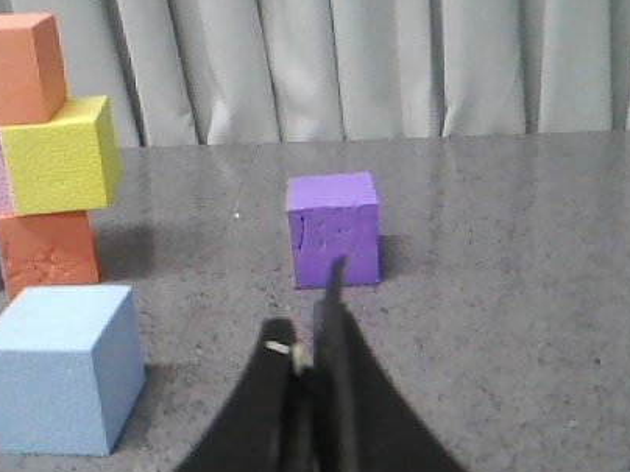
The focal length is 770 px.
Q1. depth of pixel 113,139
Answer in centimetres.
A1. Approx. 52.8 centimetres

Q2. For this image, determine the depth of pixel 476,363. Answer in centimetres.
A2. Approx. 43.3 centimetres

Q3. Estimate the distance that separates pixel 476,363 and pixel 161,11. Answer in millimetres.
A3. Approx. 514 millimetres

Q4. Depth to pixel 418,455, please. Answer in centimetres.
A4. Approx. 7.9 centimetres

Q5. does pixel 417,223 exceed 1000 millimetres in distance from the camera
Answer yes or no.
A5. No

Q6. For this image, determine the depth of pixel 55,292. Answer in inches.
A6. Approx. 16.1 inches

